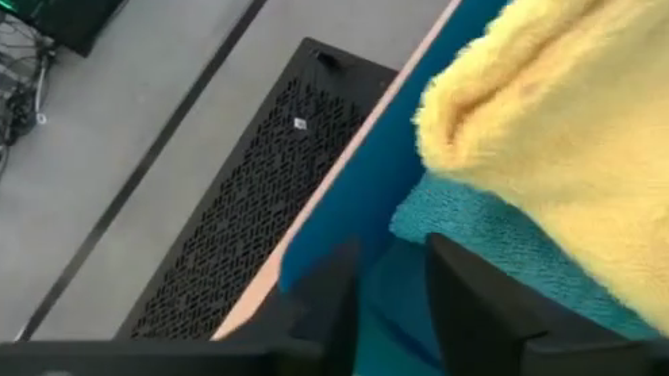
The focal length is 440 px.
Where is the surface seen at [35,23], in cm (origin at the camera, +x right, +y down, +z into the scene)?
(-140.0, -77.1, 206.3)

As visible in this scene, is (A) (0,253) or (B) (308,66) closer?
(B) (308,66)

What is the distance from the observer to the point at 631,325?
0.154m

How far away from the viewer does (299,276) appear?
6.96 inches

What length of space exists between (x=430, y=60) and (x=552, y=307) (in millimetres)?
137

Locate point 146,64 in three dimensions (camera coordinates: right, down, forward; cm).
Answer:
(-82.7, -54.6, 193.8)

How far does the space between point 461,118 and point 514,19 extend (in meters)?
0.033

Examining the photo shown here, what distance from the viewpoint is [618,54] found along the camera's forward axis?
0.115 metres

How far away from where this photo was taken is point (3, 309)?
1894 millimetres

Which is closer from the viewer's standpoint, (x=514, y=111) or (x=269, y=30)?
(x=514, y=111)

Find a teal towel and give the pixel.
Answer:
[479,241]

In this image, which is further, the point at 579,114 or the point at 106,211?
the point at 106,211

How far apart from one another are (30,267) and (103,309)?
56.1 cm

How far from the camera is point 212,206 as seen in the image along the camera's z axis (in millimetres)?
664

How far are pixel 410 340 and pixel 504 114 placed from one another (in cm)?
11.7

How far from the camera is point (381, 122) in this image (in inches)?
7.09

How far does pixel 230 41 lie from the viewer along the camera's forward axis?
1705mm

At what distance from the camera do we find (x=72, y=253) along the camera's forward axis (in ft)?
5.855
